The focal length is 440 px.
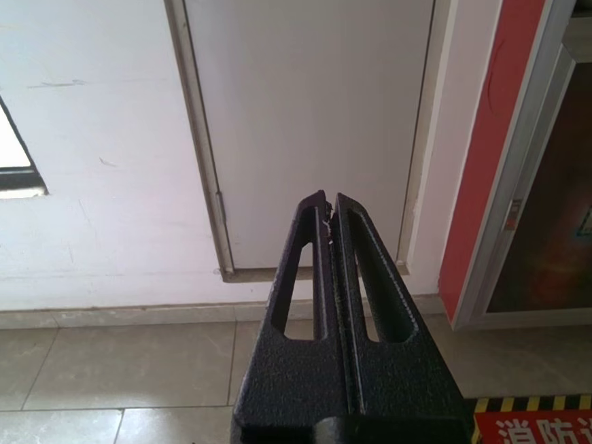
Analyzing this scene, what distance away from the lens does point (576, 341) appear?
1343 millimetres

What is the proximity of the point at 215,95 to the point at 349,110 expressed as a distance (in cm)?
31.5

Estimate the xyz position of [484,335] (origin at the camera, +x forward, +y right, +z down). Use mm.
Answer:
(1378, 591, 354)

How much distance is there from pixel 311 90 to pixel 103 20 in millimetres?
456

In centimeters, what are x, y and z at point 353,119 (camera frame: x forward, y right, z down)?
(106.4, 13.9, -24.7)

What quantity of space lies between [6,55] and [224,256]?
29.05 inches

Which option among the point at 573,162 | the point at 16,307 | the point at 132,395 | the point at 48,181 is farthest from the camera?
the point at 16,307

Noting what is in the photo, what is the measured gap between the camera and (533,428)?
1.160 meters

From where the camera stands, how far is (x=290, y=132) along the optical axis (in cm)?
108.6

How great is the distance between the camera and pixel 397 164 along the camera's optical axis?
3.768 feet

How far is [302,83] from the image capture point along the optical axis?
3.299ft

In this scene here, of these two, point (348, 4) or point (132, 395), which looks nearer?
point (348, 4)

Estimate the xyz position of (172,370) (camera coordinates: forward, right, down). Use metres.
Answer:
(1.350, -0.380, 0.458)

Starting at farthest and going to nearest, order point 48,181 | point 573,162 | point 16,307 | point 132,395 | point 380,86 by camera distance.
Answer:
1. point 16,307
2. point 132,395
3. point 48,181
4. point 380,86
5. point 573,162

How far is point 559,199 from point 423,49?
0.438 meters

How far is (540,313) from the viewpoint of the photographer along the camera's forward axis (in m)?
1.204

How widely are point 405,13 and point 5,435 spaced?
4.954 ft

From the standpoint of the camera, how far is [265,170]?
115.2 cm

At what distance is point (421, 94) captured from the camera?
40.49 inches

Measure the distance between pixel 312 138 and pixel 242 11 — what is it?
0.330 meters

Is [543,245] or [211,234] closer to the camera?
[543,245]

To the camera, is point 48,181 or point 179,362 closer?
point 48,181

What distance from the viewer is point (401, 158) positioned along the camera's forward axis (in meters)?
1.137
